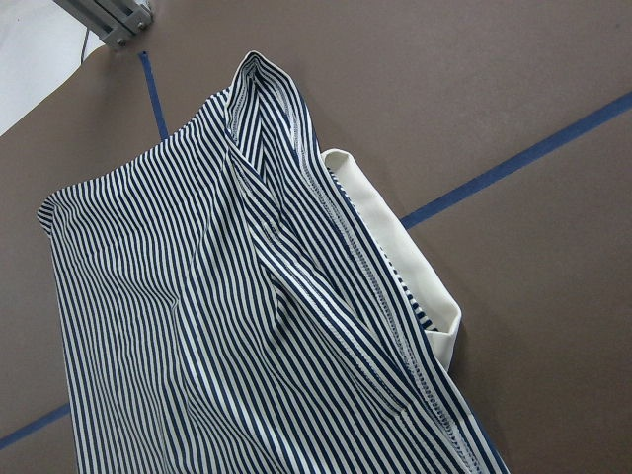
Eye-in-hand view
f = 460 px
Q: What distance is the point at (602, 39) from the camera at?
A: roughly 30.7 centimetres
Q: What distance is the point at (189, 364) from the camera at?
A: roughly 35.4 centimetres
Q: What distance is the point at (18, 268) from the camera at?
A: roughly 52.4 centimetres
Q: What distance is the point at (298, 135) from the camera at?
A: roughly 38.4 centimetres
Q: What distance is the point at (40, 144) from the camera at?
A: roughly 57.3 centimetres
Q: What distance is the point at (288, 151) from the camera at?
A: roughly 38.2 centimetres
